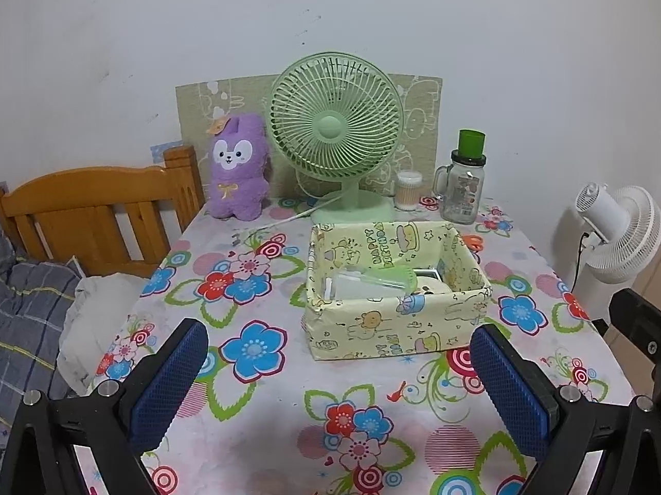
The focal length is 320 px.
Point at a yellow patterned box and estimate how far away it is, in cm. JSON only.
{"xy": [417, 323], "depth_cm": 31.4}
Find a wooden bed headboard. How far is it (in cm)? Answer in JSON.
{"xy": [71, 204], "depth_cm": 68.7}
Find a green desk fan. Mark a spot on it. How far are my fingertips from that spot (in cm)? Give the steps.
Where the fingertips would meet: pixel (335, 313), depth ≈ 13.1 cm
Green desk fan: pixel (334, 112), depth ≈ 43.8 cm
Ahead = object depth - fingertip depth = 43.8 - 13.1 = 30.7 cm
Right of the fingertips ≈ -0.3 cm
Down from the fingertips ≈ -20.8 cm
Total distance = √(ahead² + right² + down²) = √(30.7² + (-0.3)² + (-20.8)²) = 37.1 cm
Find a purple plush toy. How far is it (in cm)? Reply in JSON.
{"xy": [237, 188], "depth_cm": 61.5}
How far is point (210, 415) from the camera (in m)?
0.278
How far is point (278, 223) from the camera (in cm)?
63.0
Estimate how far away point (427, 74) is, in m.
0.607
